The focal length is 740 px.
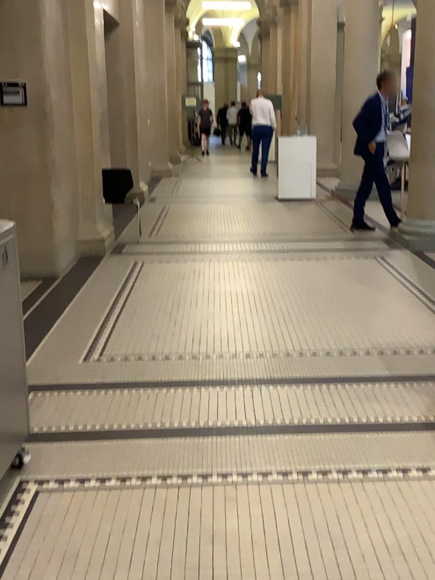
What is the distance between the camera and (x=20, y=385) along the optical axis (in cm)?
288

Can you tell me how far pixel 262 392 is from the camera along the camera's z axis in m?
3.89

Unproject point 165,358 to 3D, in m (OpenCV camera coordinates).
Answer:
(-0.30, 0.40, 4.40)

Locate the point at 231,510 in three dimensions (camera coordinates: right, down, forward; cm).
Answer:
(5, 81, 277)

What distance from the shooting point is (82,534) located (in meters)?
2.64

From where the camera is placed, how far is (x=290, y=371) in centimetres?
415

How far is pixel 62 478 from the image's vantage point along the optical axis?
9.94 feet

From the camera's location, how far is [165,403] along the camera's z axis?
3.77 meters

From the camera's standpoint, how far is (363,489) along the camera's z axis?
2899 millimetres

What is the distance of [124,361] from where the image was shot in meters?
4.36

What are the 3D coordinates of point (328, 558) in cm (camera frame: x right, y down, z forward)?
(37, 88, 245)

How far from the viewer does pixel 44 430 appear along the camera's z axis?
11.4 feet
